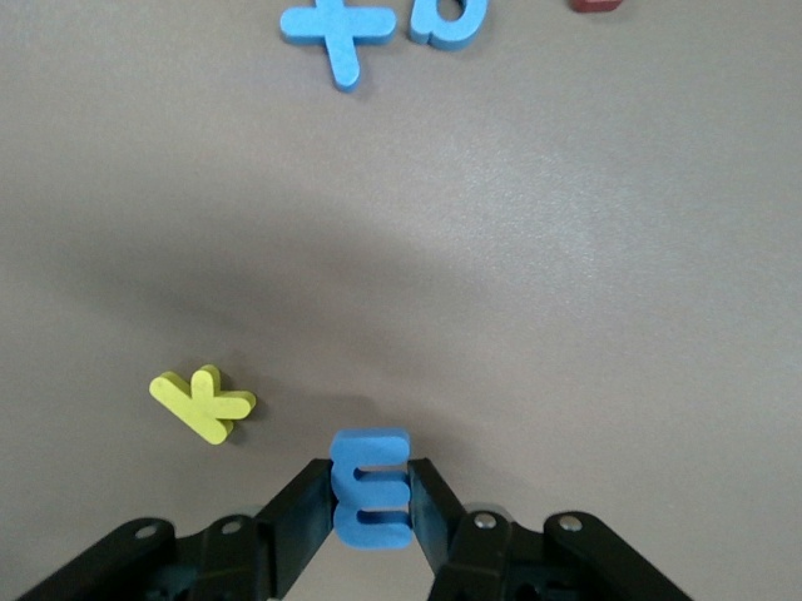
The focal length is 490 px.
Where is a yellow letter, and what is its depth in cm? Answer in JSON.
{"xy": [203, 401], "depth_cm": 17.3}
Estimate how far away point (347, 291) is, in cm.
17.6
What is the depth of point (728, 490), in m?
0.189
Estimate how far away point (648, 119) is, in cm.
16.9
